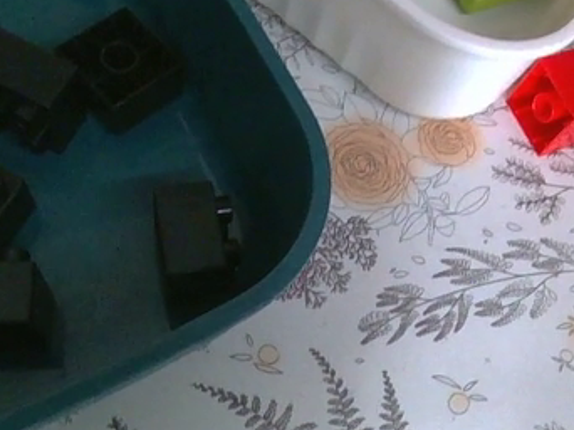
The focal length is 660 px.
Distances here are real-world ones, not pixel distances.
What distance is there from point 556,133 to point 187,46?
0.156m

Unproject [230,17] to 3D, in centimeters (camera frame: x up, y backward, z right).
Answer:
(6.2, -21.3, -1.7)

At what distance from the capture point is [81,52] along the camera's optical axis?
0.244 metres

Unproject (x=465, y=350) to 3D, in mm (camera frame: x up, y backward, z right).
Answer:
(-52, -245, 69)

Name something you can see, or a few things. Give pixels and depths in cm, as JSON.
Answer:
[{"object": "teal tub", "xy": [286, 153], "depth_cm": 20.8}]

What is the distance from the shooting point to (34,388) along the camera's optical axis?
212 mm

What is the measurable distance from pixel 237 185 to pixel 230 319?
89 mm

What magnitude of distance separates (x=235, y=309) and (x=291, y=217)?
47 millimetres

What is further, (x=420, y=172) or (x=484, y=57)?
(x=420, y=172)

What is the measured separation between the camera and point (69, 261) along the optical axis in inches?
9.15

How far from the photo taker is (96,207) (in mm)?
242

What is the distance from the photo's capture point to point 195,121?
0.850 ft

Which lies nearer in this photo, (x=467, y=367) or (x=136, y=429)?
(x=136, y=429)

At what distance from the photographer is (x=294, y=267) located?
0.177 m

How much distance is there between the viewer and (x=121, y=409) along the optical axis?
0.712 ft

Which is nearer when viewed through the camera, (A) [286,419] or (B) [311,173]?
(B) [311,173]

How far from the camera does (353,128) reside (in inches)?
11.02

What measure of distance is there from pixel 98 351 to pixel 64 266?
0.108 ft
